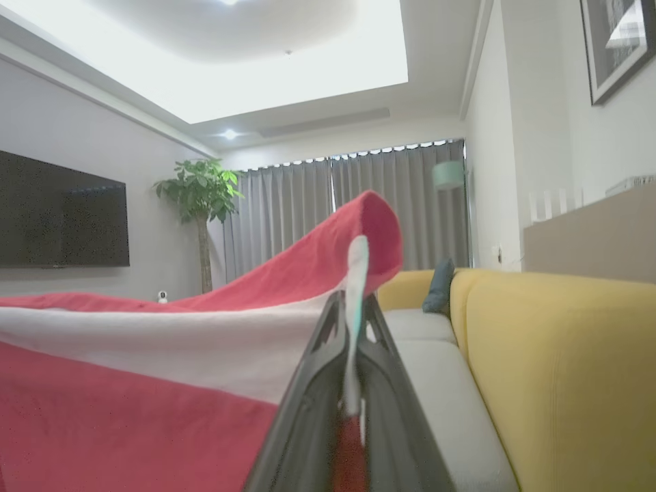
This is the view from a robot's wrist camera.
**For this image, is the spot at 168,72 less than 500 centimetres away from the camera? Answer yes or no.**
Yes.

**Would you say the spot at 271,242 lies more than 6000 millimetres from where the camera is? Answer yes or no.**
No.

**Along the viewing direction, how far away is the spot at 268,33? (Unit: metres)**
Approximately 2.497 metres.

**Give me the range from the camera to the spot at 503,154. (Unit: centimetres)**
Approximately 197.6 centimetres.

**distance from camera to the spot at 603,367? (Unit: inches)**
Approximately 18.0 inches.

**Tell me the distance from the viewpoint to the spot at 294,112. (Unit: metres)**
Approximately 3.691 metres.

